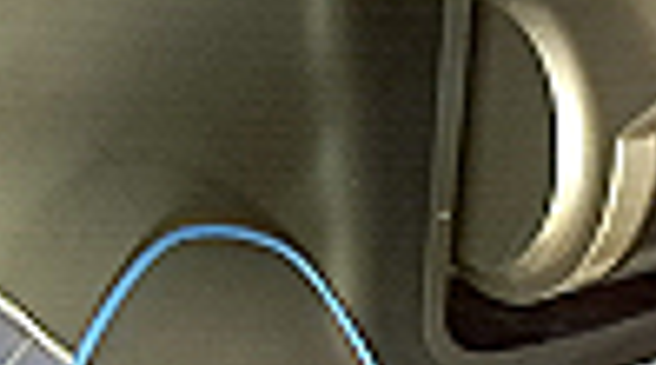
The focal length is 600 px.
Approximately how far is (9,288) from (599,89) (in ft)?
0.648

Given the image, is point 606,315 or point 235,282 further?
point 606,315

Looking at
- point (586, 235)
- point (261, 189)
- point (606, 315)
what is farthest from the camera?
point (606, 315)

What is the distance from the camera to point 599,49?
171 mm

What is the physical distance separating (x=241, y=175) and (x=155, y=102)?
4.1cm

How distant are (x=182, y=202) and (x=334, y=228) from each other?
2.46 inches

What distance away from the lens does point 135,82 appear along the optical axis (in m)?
0.207

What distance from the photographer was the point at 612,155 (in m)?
0.173

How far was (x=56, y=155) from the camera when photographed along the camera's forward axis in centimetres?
20.0

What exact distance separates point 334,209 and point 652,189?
0.115 m

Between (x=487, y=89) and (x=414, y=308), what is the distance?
91mm

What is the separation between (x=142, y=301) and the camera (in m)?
0.217

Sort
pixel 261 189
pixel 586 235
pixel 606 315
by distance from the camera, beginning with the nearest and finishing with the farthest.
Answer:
pixel 586 235 → pixel 261 189 → pixel 606 315

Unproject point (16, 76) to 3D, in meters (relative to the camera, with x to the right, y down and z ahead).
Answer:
(-0.098, -0.033, 0.192)

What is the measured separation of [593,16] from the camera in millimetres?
172

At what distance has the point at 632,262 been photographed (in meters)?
0.197

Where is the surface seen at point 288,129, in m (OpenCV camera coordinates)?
(-0.015, -0.020, 0.230)

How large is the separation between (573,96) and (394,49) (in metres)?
0.067

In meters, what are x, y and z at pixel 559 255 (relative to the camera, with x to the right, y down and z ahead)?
(0.075, 0.024, 0.190)

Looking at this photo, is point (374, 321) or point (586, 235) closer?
point (586, 235)

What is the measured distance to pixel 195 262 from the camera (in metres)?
0.223

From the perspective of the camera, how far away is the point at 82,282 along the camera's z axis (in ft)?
0.686

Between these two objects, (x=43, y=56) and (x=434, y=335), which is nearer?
(x=43, y=56)
